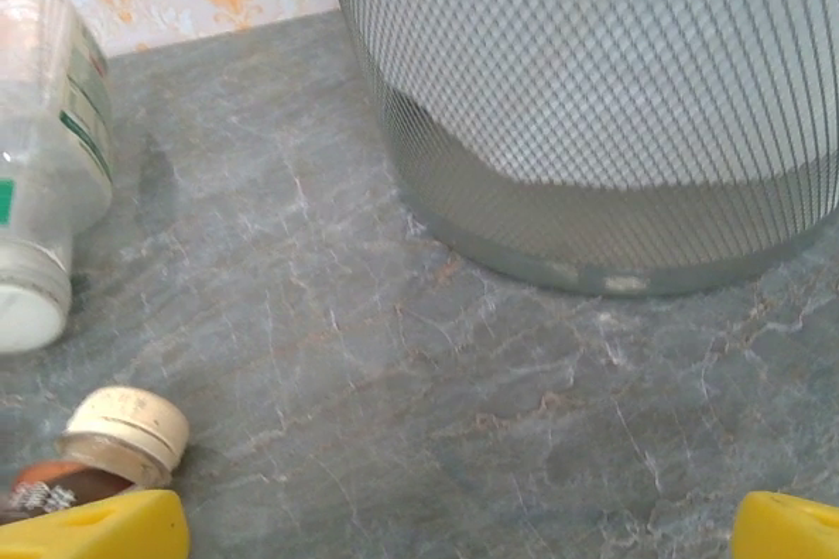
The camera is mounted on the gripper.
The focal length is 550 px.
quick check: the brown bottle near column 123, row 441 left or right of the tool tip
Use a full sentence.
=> Aligning the TCP with the brown bottle near column 123, row 441 requires a shift to the left.
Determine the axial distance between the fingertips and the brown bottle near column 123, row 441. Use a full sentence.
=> Projected onto the approach axis, the distance from the fingertips to the brown bottle near column 123, row 441 comes to 5.6 centimeters.
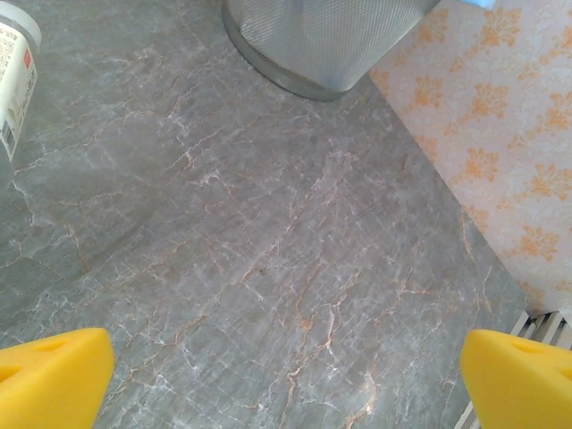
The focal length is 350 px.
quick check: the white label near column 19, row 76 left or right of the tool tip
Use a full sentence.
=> Aligning the TCP with the white label near column 19, row 76 requires a shift to the left.
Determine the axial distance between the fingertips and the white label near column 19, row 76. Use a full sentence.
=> Projected onto the approach axis, the distance from the fingertips to the white label near column 19, row 76 comes to 17.3 centimeters.
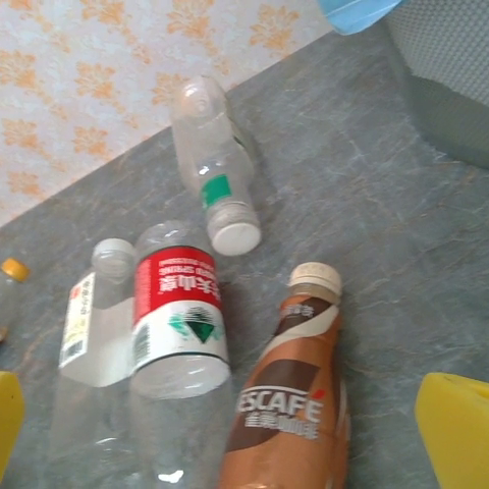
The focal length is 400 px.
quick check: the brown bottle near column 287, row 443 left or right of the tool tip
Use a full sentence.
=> Aligning the TCP with the brown bottle near column 287, row 443 requires a shift to the right.
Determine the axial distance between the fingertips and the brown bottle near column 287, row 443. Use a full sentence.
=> Projected onto the approach axis, the distance from the fingertips to the brown bottle near column 287, row 443 comes to 5.2 centimeters.
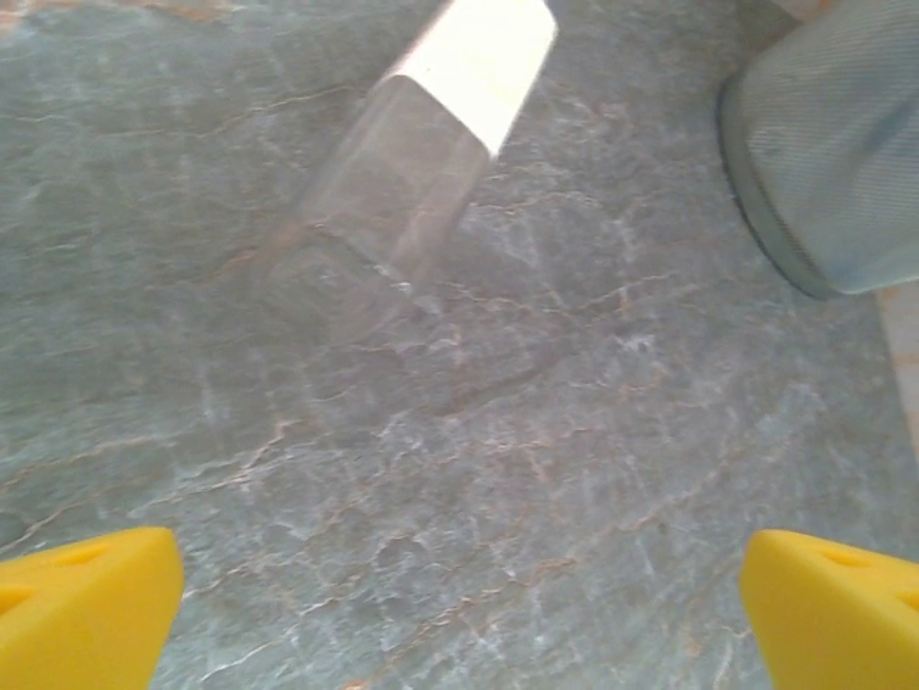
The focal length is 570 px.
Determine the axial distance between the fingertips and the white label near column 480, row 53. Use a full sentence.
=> Projected onto the approach axis, the distance from the fingertips to the white label near column 480, row 53 comes to 16.3 centimeters.
